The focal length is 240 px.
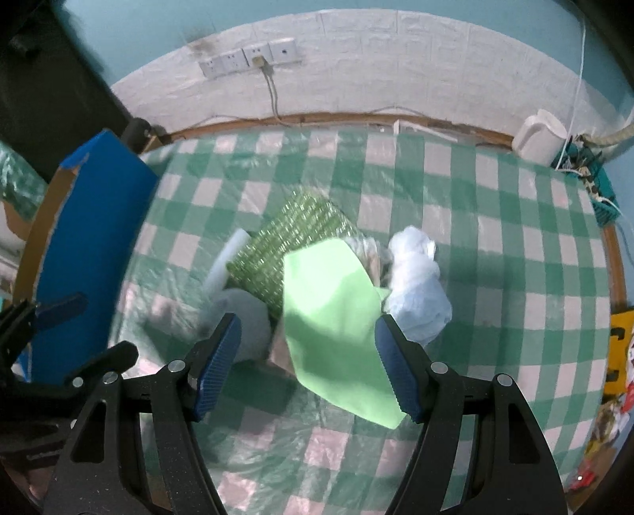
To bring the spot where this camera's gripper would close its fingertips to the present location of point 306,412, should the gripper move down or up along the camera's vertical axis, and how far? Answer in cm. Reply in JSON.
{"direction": "down", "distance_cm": 8.7}

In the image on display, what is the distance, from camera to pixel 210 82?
642 millimetres

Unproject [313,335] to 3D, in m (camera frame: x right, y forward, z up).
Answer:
(0.004, 0.154, -0.051)

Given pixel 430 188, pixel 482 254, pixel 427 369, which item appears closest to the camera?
pixel 427 369

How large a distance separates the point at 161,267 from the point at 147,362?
0.330 ft

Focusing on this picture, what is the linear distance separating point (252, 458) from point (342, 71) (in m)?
0.844

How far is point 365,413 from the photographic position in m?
0.156

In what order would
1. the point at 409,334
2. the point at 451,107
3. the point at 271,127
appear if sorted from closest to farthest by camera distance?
the point at 409,334
the point at 451,107
the point at 271,127

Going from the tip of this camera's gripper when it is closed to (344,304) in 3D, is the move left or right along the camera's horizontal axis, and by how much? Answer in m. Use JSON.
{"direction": "right", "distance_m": 0.023}

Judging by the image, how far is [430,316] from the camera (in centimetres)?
13.6

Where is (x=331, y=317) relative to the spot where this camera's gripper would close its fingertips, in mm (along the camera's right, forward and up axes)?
(15, 23, -2)

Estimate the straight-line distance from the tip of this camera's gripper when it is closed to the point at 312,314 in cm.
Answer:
2.6

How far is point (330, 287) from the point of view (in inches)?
6.11

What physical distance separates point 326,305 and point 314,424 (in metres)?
0.102

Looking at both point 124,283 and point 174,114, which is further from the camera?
point 174,114

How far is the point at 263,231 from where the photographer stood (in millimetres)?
213

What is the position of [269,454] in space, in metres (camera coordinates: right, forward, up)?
(-0.031, 0.150, -0.162)

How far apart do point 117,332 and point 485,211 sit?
400 mm

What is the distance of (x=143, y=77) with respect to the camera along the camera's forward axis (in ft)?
1.913

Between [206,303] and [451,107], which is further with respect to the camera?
[451,107]

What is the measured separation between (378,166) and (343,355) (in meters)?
0.174

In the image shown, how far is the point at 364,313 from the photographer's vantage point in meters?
0.153

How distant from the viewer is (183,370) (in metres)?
0.071

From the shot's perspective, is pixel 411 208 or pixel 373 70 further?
pixel 373 70

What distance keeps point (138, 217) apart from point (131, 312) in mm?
127

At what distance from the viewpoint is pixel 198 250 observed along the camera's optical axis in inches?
8.97

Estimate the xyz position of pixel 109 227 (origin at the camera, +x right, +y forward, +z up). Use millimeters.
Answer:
(-230, 216, 34)
